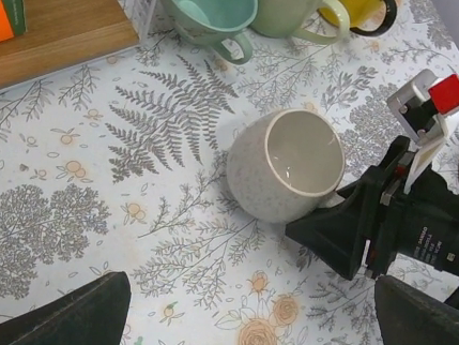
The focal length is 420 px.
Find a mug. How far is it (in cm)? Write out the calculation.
Position in the image: (286, 160)
Opposite edges: (231, 192), (338, 138)
Size in the image = √((338 - 231)² + (192 - 138)²) = 120 px
True size ≈ 10.3 cm
Depth = focal length · true size / size in the image = 420 · 10.3 / 120 = 36.0 cm
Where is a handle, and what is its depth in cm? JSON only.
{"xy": [331, 3], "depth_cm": 39.9}
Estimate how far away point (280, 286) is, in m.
0.411
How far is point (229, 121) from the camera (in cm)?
41.9
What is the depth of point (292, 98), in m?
0.456
